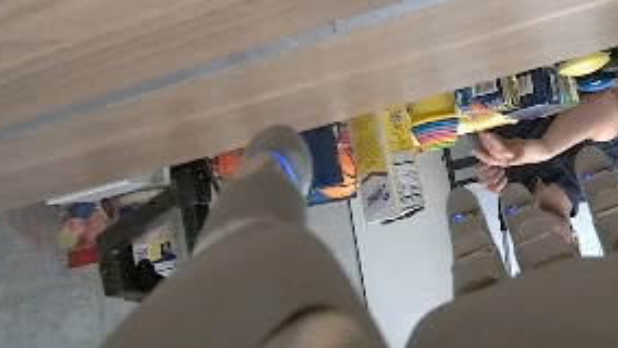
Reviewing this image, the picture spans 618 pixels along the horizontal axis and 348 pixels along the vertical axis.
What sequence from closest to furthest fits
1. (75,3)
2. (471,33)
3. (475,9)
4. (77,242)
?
(75,3) → (475,9) → (471,33) → (77,242)

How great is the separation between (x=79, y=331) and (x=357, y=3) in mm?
1182

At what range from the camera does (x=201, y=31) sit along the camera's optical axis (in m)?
0.269

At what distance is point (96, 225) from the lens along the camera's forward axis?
1.053 metres

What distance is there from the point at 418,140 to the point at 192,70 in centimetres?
46.9

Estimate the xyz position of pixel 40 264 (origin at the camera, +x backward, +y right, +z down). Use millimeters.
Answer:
(-1207, -511, 162)

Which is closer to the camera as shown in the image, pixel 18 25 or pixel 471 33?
pixel 18 25

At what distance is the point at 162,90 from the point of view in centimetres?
35.8

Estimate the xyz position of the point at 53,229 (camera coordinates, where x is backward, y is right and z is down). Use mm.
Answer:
(-1237, -504, 100)

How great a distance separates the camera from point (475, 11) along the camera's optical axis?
279mm

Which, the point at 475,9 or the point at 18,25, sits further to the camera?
the point at 475,9

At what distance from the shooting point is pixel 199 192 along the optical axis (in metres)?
0.743

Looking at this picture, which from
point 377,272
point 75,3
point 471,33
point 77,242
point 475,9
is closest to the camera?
point 75,3

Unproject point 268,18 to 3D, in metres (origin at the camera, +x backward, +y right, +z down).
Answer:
(-0.261, -0.018, -0.074)

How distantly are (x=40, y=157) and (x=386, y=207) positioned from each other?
1.233ft

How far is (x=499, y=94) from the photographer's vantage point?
62.2 cm

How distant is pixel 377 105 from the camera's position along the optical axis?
51.4 cm

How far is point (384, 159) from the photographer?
2.170ft

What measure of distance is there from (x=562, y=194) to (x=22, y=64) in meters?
1.391

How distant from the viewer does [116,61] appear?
0.300 m

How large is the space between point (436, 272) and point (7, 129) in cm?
214.6

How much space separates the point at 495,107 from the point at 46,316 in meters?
1.005

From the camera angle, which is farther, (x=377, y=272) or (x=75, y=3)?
(x=377, y=272)
